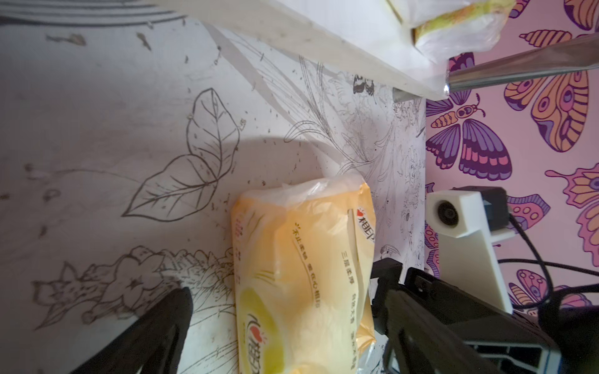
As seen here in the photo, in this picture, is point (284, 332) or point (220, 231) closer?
point (284, 332)

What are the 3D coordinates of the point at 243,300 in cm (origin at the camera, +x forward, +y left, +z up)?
(9.4, 2.1, -4.9)

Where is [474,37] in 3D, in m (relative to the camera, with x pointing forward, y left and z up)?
(0.145, -0.127, 0.095)

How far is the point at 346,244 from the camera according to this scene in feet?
0.345

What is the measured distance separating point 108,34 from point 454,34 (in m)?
0.187

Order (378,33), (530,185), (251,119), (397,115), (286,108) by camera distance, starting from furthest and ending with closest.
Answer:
1. (530,185)
2. (397,115)
3. (286,108)
4. (251,119)
5. (378,33)

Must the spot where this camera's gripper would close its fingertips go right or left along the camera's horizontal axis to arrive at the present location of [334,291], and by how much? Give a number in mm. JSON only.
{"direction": "right", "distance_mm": 20}

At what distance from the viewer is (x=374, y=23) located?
0.089 m

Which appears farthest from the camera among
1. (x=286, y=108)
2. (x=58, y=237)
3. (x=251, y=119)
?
(x=286, y=108)

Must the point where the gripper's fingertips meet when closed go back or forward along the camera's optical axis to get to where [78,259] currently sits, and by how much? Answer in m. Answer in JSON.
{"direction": "back", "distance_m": 0.025}

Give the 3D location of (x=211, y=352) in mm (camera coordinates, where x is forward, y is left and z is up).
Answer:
(107, 40, -81)

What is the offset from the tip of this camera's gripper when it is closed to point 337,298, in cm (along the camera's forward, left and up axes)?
(0.2, -2.2, 0.0)

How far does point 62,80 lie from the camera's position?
0.218 ft

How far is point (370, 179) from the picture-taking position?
254mm

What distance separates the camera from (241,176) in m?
0.117

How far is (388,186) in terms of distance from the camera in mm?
306

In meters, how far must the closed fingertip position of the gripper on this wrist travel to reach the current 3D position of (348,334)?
0.036

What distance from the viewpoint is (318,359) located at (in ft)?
0.304

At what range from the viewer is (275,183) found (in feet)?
0.448

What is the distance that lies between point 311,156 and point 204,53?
0.094 m

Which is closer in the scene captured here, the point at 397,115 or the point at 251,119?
the point at 251,119

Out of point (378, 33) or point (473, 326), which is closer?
point (378, 33)

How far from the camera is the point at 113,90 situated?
0.076m

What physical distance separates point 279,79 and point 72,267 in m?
0.130

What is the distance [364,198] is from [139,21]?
129mm

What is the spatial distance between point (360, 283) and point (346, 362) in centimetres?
3.7

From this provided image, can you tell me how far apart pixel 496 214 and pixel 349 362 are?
14.1 cm
